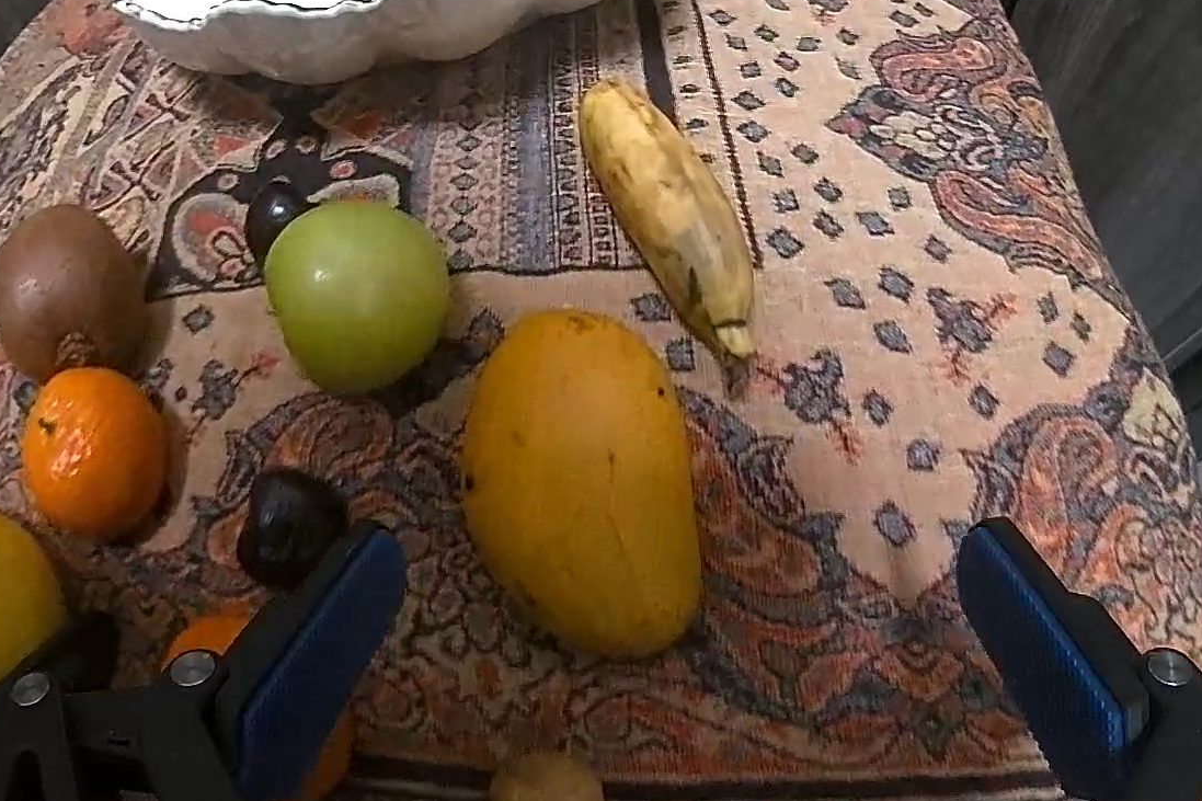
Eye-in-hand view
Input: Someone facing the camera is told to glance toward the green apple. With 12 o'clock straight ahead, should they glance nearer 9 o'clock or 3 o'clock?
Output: 3 o'clock
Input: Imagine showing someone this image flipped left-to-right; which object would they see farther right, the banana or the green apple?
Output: the green apple
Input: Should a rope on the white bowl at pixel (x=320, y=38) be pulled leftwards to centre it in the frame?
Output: no
